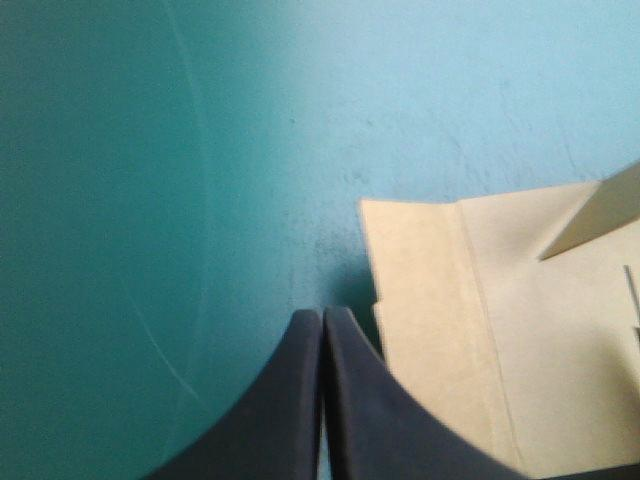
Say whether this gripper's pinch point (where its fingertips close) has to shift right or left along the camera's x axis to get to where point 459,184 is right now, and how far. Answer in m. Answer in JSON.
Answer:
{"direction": "right", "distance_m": 0.118}

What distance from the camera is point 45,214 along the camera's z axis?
0.378m

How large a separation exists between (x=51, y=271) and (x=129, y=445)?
5.38 inches

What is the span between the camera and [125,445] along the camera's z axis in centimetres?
34.0

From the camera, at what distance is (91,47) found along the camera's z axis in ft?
1.386

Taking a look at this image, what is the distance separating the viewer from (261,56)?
0.432 meters

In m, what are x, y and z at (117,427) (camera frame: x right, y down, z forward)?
(-0.136, 0.146, 0.342)

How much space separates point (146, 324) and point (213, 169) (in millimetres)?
129

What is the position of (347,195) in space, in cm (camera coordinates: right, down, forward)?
(2.6, -1.6, 40.3)

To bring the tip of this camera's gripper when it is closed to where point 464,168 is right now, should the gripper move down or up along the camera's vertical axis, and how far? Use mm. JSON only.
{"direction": "up", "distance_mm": 71}

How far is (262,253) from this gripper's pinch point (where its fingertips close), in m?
0.268

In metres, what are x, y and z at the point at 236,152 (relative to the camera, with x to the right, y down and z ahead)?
(-0.065, -0.052, 0.406)

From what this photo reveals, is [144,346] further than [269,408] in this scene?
Yes

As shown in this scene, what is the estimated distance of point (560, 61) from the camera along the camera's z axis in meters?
0.455

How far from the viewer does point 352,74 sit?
435mm

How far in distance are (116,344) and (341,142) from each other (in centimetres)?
23.3

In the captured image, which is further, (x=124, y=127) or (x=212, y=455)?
(x=124, y=127)

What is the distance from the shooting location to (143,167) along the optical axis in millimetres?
395

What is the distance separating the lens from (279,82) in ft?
1.400

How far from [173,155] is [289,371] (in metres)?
0.341

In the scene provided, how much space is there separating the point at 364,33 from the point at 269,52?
8.8 cm

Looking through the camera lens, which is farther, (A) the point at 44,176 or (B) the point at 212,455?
(A) the point at 44,176

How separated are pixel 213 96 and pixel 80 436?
0.895ft

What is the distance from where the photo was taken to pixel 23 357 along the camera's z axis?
13.75 inches

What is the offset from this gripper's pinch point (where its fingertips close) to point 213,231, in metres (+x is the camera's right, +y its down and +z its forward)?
(-0.082, -0.019, 0.266)
